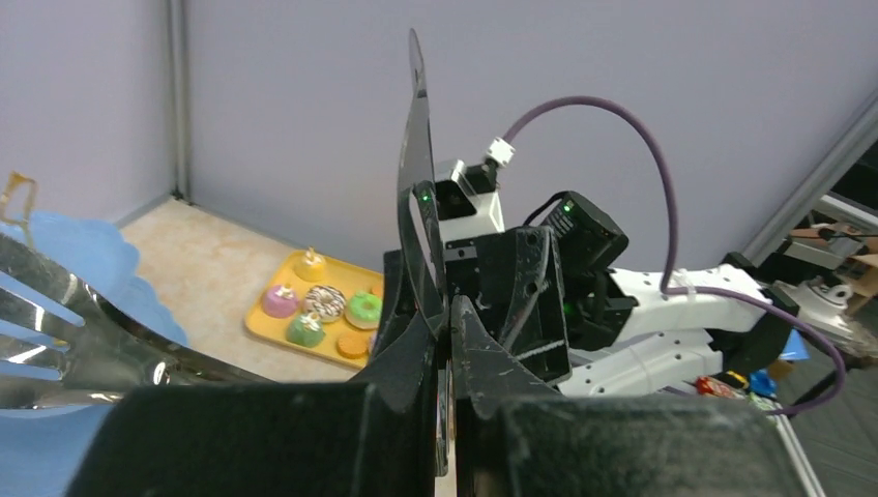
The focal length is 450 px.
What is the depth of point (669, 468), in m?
0.031
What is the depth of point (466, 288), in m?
0.349
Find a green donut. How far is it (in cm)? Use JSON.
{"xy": [363, 305], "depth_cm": 75.8}
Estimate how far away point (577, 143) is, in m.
0.714
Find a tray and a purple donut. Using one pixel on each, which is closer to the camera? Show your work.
Tray: at (346, 276), depth ≈ 83.8 cm
Purple donut: at (279, 299), depth ≈ 71.4 cm
Compare the depths: 71.4 < 83.8
Closer to the camera: purple donut
